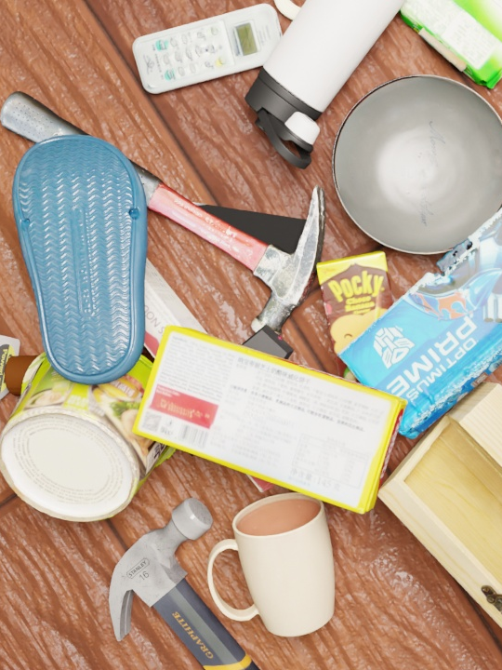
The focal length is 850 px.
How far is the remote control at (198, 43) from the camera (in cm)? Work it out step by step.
Edge pixels: (137, 68), (281, 29)
Physical size across the line of sight ≈ 13.3 cm
Apparent size = √((281 - 137)² + (68 - 29)²) = 149 px
Depth = focal length · physical size / apparent size = 850 · 13.3 / 149 = 75.9 cm
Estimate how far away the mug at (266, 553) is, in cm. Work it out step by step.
Edge pixels: (281, 493), (282, 637)
Physical size across the line of sight ≈ 12.6 cm
Apparent size = √((282 - 281)² + (637 - 493)²) = 144 px
Depth = focal length · physical size / apparent size = 850 · 12.6 / 144 = 74.4 cm
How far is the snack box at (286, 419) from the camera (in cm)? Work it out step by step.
Edge pixels: (149, 375), (387, 454)
Physical size across the line of sight ≈ 19.7 cm
Apparent size = √((387 - 149)² + (454 - 375)²) = 251 px
Depth = focal length · physical size / apparent size = 850 · 19.7 / 251 = 66.7 cm
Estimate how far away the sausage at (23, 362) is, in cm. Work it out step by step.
Edge pixels: (6, 388), (148, 351)
Physical size across the line of sight ≈ 13.5 cm
Apparent size = √((148 - 6)² + (388 - 351)²) = 147 px
Depth = focal length · physical size / apparent size = 850 · 13.5 / 147 = 78.1 cm
